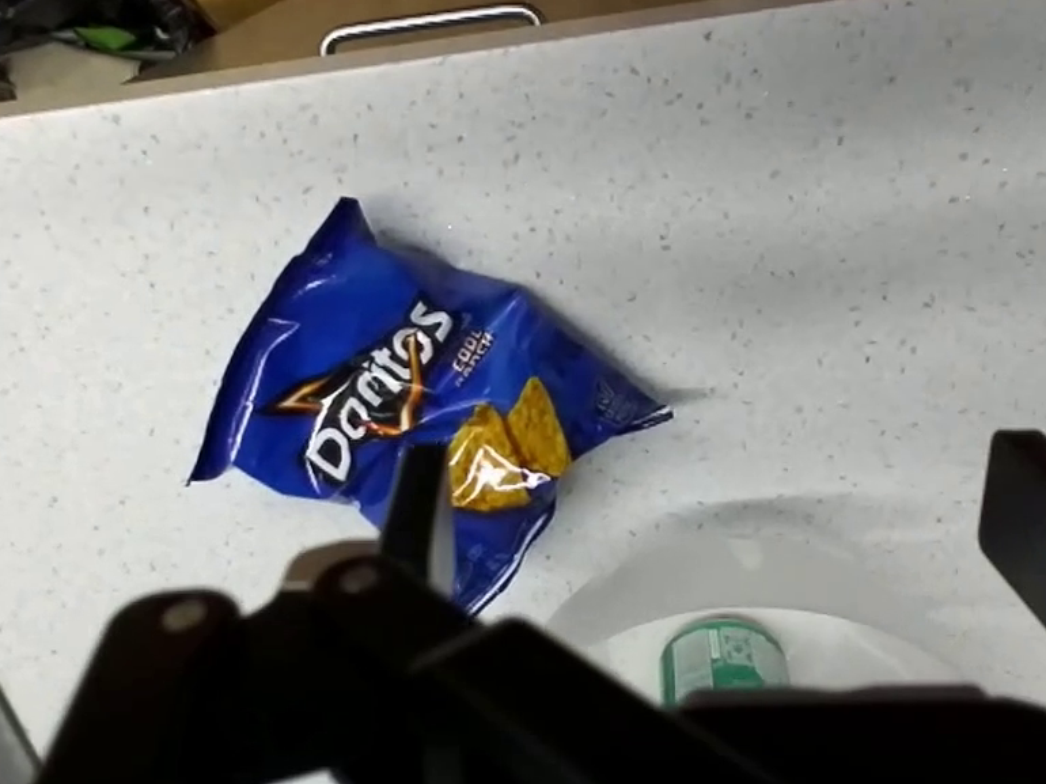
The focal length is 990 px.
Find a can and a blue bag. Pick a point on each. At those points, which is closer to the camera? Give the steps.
Can: pixel (724, 651), depth ≈ 42.0 cm
Blue bag: pixel (398, 352), depth ≈ 36.4 cm
Depths: 36.4 < 42.0
Closer to the camera: blue bag
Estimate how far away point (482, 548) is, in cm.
38.7
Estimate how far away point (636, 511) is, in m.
0.423
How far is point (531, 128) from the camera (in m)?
0.347
